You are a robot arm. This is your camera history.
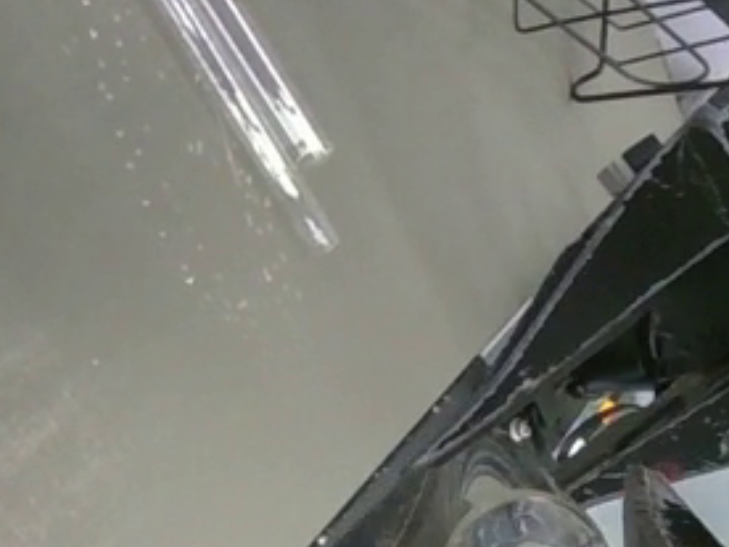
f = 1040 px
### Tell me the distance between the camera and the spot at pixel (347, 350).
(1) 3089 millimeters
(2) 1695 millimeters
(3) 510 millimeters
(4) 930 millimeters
3

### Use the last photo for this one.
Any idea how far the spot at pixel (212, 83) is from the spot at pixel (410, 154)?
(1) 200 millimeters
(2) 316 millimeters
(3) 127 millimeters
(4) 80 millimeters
3

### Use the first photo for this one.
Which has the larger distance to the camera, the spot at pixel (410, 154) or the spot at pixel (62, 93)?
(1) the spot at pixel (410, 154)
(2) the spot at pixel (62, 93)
1

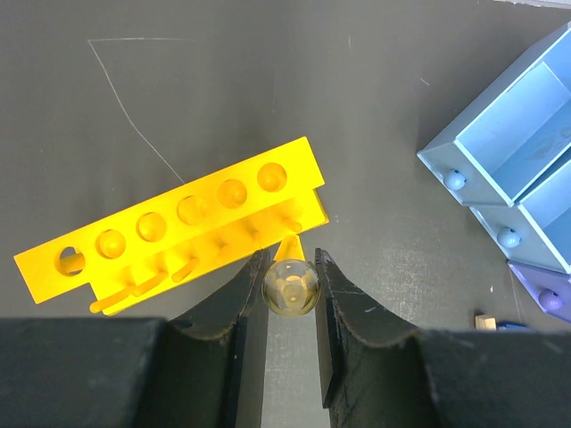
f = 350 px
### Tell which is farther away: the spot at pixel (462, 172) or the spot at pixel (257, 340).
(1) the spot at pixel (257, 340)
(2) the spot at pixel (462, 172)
2

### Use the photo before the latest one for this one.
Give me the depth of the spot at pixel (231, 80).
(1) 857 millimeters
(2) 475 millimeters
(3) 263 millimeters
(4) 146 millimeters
2

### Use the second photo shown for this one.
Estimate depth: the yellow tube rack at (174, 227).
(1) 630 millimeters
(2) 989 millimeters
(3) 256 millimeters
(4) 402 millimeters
3

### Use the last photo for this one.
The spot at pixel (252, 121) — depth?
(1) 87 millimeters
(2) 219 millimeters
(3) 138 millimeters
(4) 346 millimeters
4

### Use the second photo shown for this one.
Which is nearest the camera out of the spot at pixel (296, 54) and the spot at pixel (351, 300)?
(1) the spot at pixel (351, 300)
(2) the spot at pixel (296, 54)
1

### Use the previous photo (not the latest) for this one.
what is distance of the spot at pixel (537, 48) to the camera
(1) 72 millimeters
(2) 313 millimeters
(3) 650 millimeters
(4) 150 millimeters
3

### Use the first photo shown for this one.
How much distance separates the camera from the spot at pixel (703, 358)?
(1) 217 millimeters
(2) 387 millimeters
1

